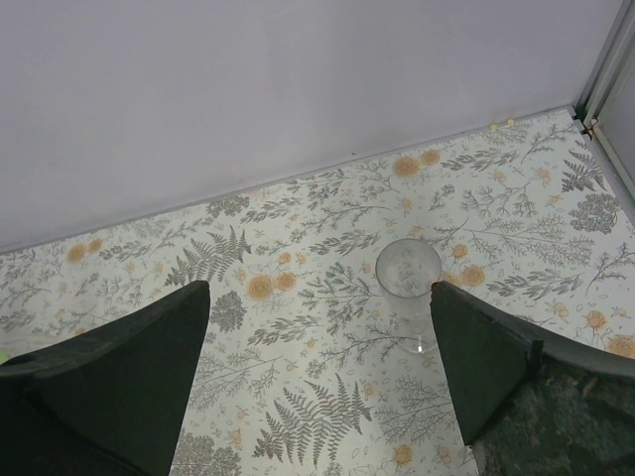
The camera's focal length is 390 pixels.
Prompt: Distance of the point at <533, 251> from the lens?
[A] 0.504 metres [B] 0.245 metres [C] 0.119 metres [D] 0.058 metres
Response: A

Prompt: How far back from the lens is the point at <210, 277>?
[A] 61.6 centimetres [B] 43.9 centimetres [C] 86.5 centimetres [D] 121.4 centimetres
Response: A

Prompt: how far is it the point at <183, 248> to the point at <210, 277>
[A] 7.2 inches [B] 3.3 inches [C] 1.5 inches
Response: B

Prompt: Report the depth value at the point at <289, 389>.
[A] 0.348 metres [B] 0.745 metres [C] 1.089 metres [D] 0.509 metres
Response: D

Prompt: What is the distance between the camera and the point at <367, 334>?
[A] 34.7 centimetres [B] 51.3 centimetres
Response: B

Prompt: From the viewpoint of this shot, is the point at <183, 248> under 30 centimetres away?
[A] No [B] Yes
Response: A

